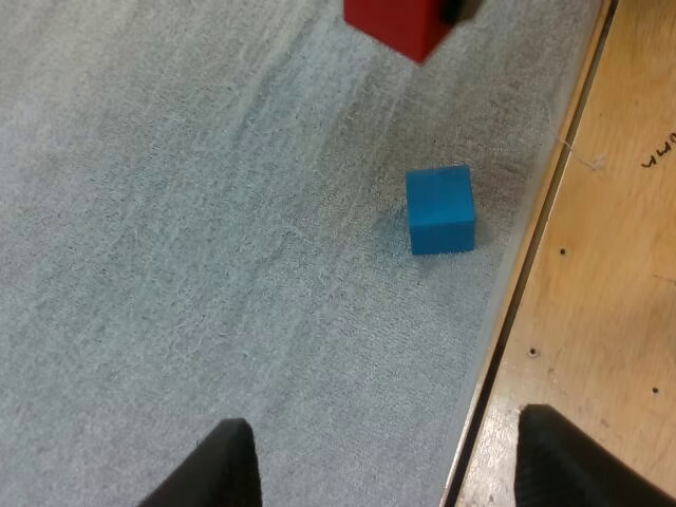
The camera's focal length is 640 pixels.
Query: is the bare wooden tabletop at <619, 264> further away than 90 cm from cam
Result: No
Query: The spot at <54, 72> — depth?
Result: Roughly 53.4 cm
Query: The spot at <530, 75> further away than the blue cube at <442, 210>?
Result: Yes
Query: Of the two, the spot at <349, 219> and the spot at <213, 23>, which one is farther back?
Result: The spot at <213, 23>
